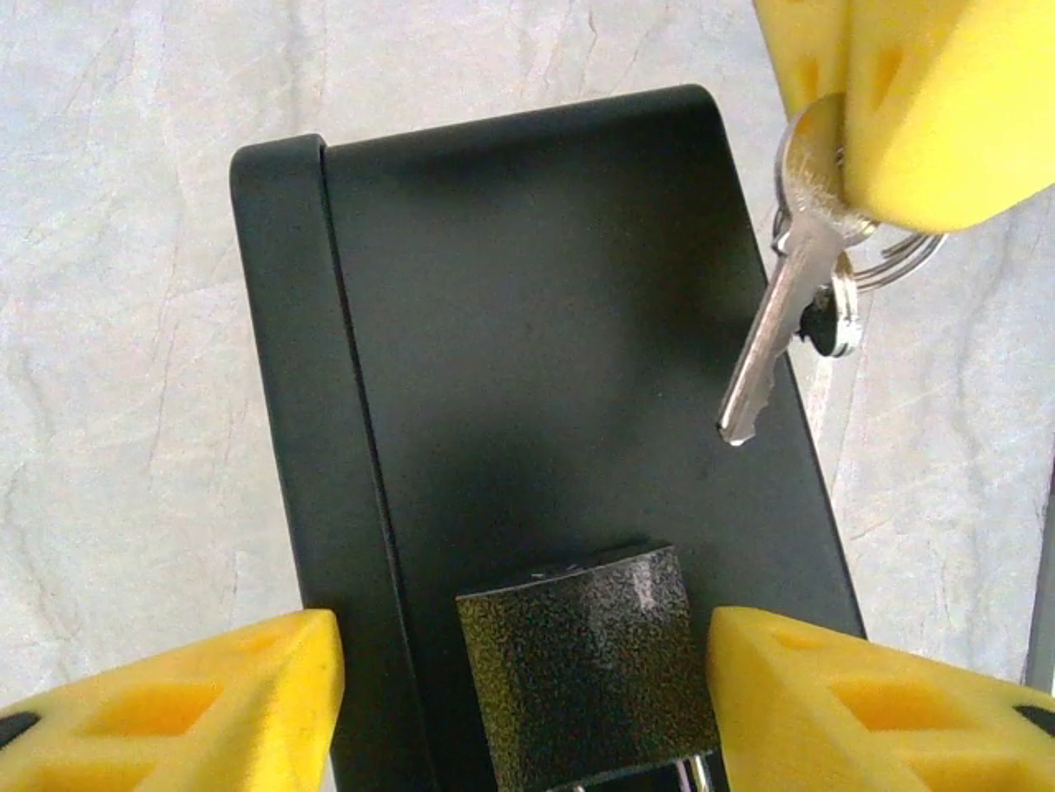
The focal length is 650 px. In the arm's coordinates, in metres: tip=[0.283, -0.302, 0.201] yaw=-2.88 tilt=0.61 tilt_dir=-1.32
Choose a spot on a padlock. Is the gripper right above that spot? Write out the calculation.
Padlock: at (586, 669)
Going straight down, the gripper lands at: (523, 643)
Offset right in the image ≈ 0.008 m
Offset up in the image ≈ -0.002 m
Image right, in the arm's axes = (cos(yaw), sin(yaw)) = (cos(-2.88), sin(-2.88)) = (-0.966, -0.259)
Image up, in the arm's axes = (-sin(yaw), cos(yaw)) = (0.259, -0.966)
Move = offset right × image right + offset up × image up = 0.008 × (-0.966, -0.259) + (-0.002) × (0.259, -0.966) = (-0.008, 0.000) m
Target = tip + move = (0.283, -0.302) + (-0.008, 0.000) = (0.275, -0.302) m
Distance to move = √((-0.008)² + 0.000²) = 0.008 m
Lined up (within 0.02 m)? 0.008 < 0.02, so yes
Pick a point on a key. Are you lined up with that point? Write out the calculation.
Key: at (762, 347)
Going straight down, the gripper lands at: (523, 643)
Offset right in the image ≈ 0.026 m
Offset up in the image ≈ 0.036 m
Image right, in the arm's axes = (cos(yaw), sin(yaw)) = (cos(-2.88), sin(-2.88)) = (-0.966, -0.259)
Image up, in the arm's axes = (-sin(yaw), cos(yaw)) = (0.259, -0.966)
Move = offset right × image right + offset up × image up = 0.026 × (-0.966, -0.259) + 0.036 × (0.259, -0.966) = (-0.016, -0.042) m
Target = tip + move = (0.283, -0.302) + (-0.016, -0.042) = (0.267, -0.344) m
Distance to move = √((-0.016)² + (-0.042)²) = 0.045 m
Lined up (within 0.02 m)? 0.045 ≥ 0.02, so no
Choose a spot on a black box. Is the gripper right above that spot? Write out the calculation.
Black box: at (528, 330)
Going straight down, the gripper lands at: (523, 643)
Offset right in the image ≈ 0.001 m
Offset up in the image ≈ 0.047 m
Image right, in the arm's axes = (cos(yaw), sin(yaw)) = (cos(-2.88), sin(-2.88)) = (-0.966, -0.259)
Image up, in the arm's axes = (-sin(yaw), cos(yaw)) = (0.259, -0.966)
Move = offset right × image right + offset up × image up = 0.001 × (-0.966, -0.259) + 0.047 × (0.259, -0.966) = (0.011, -0.046) m
Target = tip + move = (0.283, -0.302) + (0.011, -0.046) = (0.294, -0.348) m
Distance to move = √(0.011² + (-0.046)²) = 0.047 m
Lined up (within 0.02 m)? 0.047 ≥ 0.02, so no
